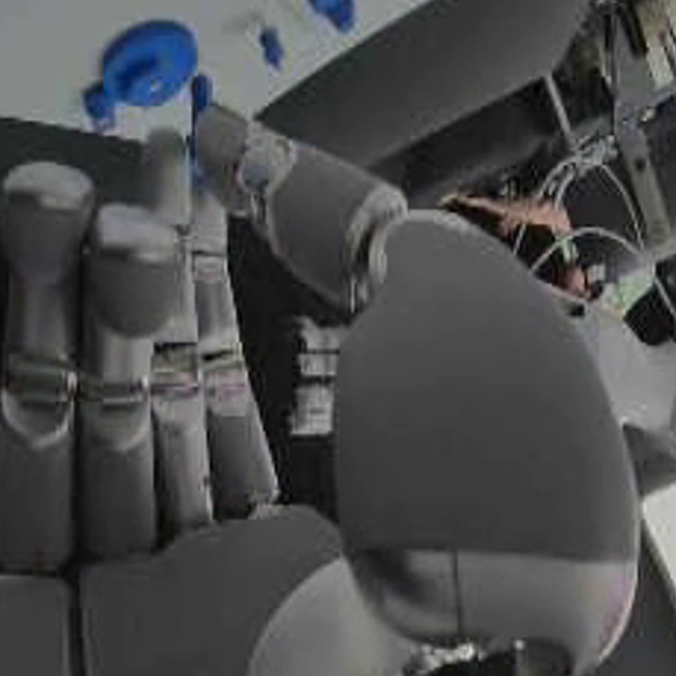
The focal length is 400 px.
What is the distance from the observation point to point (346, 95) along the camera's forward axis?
41.2 centimetres

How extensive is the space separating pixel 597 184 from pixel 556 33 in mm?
940

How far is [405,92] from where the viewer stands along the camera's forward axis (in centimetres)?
46.8

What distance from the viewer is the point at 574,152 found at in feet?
3.62

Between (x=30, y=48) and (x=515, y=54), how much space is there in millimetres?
557

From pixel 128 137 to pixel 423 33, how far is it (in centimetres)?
28.5

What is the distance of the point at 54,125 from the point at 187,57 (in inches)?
4.40

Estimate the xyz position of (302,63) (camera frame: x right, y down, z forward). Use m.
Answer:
(-0.026, -0.184, 0.298)

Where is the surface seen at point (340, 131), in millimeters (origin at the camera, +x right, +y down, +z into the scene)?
(8, -227, 515)

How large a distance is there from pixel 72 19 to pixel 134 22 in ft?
0.12

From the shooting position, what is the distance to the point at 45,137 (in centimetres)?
21.9

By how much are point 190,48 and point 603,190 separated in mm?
1411

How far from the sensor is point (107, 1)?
0.481ft

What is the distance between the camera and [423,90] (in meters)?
0.48

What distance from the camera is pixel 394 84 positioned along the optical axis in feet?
1.41

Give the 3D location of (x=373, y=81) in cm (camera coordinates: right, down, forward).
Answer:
(4.4, -22.5, 39.9)

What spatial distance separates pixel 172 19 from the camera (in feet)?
0.60

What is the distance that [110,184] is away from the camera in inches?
13.66
